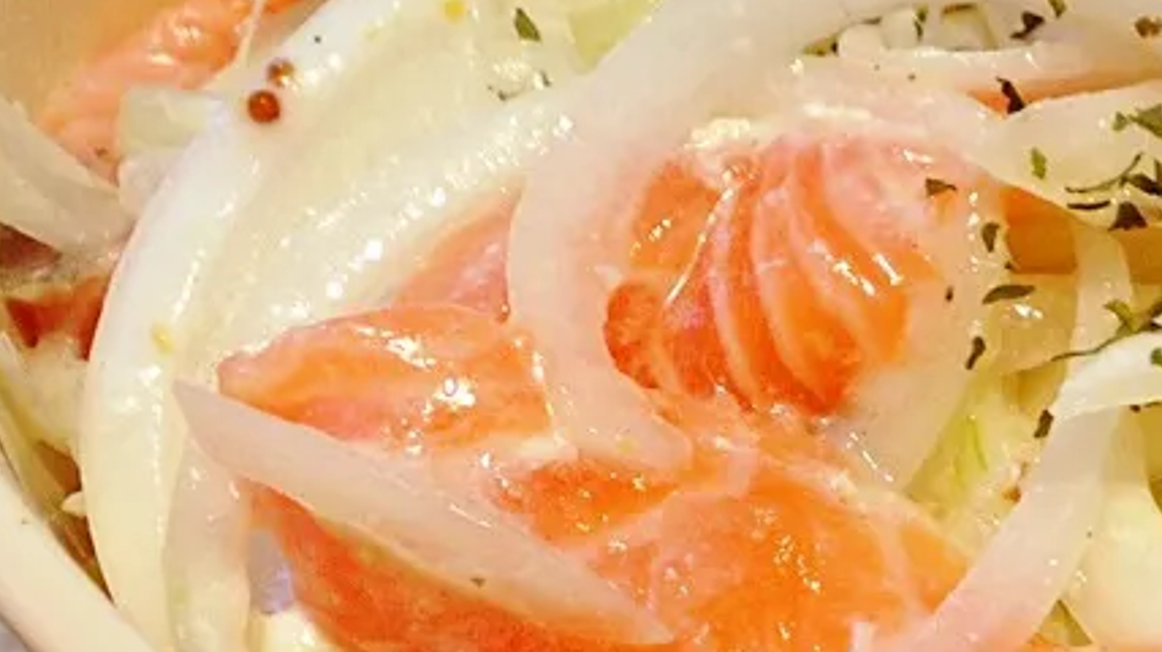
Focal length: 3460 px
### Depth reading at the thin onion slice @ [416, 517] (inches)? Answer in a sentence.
It's 7.2 inches away.

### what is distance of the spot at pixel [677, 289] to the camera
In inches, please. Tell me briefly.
Depth: 7.8 inches.

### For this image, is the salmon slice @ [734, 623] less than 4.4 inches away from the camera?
No.

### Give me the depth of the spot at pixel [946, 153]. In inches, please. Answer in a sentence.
That's 7.8 inches.

